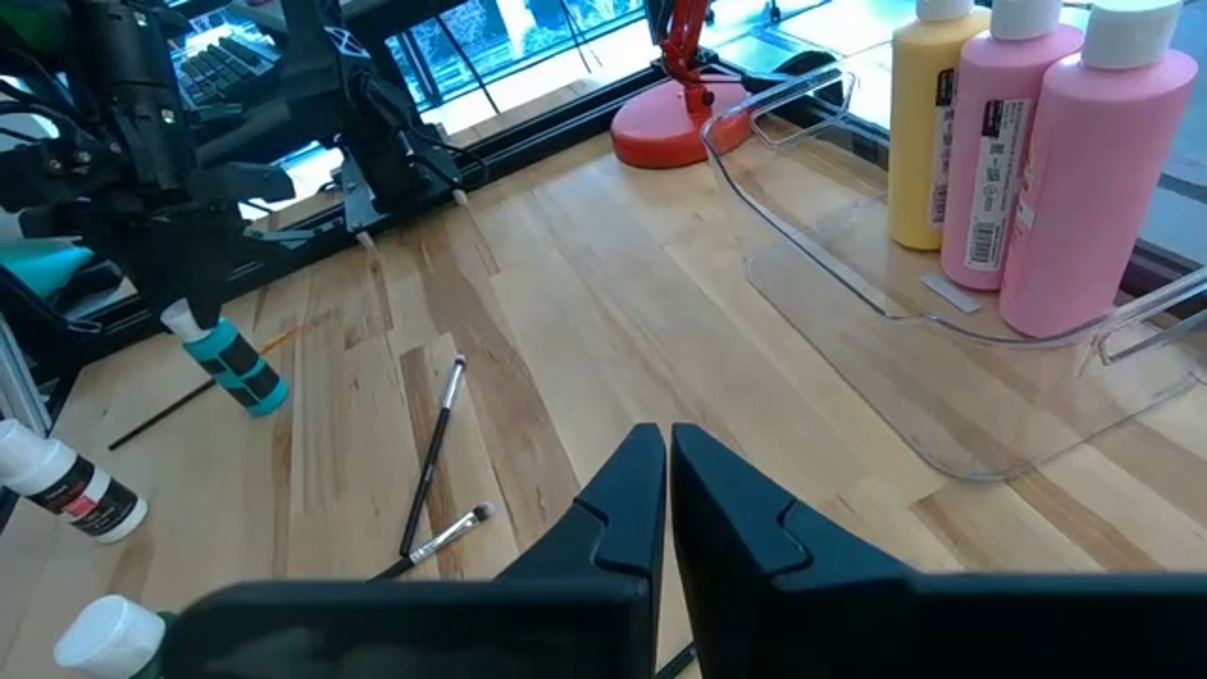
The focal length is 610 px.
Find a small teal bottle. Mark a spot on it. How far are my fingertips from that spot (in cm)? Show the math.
Where the fingertips would meet: at (674, 444), depth ≈ 10.9 cm
Small teal bottle: at (219, 349), depth ≈ 42.7 cm
Ahead = object depth - fingertip depth = 42.7 - 10.9 = 31.8 cm
Right of the fingertips ≈ -28.9 cm
Down from the fingertips ≈ -1.1 cm
Distance = √(ahead² + right² + down²) = √(31.8² + (-28.9)² + (-1.1)²) = 43.0 cm
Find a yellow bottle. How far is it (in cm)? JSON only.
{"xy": [928, 40], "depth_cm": 31.4}
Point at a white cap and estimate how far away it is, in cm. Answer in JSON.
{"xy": [1128, 31], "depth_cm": 22.7}
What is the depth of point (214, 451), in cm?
45.3
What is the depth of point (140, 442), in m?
0.486
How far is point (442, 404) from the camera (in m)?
0.422
